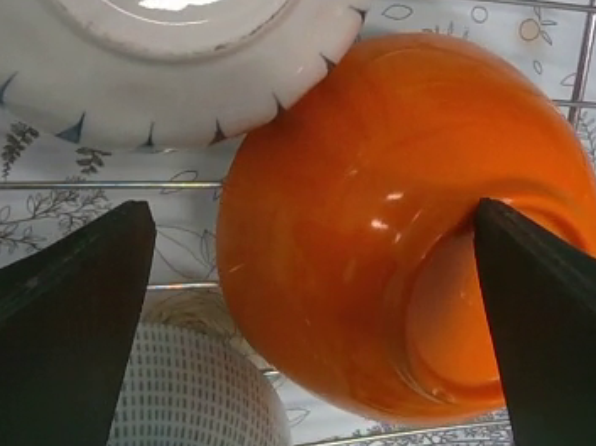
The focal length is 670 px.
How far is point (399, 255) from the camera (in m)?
0.146
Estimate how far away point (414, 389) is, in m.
0.154
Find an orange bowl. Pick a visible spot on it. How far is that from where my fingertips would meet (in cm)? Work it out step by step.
Where the fingertips would meet: at (311, 216), depth: about 14.9 cm
Orange bowl: at (345, 240), depth: about 14.9 cm
Forward = object depth - fingertip depth = 14.9 - 14.9 = 0.0 cm
Right of the fingertips: about 0.7 cm
Down from the fingertips: about 0.6 cm
Distance = sqrt(forward^2 + right^2 + down^2) = sqrt(0.0^2 + 0.7^2 + 0.6^2) = 0.9 cm
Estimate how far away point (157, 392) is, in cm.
16.7
